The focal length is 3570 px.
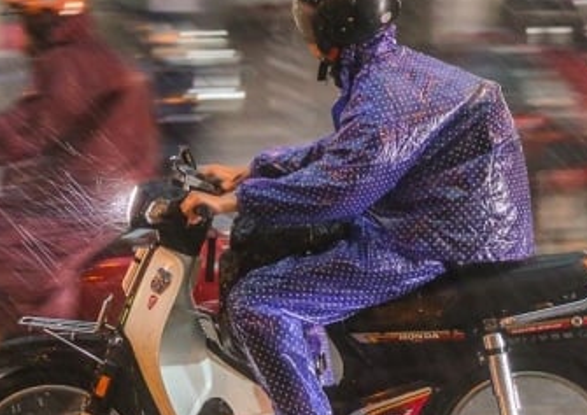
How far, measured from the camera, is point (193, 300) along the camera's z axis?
1021cm

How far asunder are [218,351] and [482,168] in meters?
1.02

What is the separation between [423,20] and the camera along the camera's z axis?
19674 mm

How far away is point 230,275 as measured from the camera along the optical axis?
9877 millimetres

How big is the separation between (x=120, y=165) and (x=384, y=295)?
3.11m

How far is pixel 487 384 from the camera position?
9.81 m

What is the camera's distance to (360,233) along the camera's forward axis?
967 cm

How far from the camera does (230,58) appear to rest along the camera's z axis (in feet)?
57.6

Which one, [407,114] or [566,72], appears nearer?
[407,114]

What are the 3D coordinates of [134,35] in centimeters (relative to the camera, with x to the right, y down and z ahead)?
(-75, -81, 1682)

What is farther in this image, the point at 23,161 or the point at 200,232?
the point at 23,161

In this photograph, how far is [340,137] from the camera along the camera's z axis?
9301 millimetres

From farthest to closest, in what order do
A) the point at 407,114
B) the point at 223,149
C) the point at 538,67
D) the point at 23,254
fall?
the point at 223,149 > the point at 538,67 > the point at 23,254 > the point at 407,114

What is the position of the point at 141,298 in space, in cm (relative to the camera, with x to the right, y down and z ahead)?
(-42, 25, 990)

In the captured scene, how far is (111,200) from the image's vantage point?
12.3m

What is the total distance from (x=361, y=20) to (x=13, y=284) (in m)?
3.18

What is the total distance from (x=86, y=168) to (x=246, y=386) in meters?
2.65

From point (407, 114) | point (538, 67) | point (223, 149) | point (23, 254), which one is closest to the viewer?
point (407, 114)

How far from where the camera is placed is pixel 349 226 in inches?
383

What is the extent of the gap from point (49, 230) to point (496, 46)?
14.9 ft

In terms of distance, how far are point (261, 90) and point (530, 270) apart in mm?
14141

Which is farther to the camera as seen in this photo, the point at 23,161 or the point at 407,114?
the point at 23,161

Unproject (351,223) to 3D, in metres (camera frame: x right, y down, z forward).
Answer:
(0.16, 0.04, 9.74)
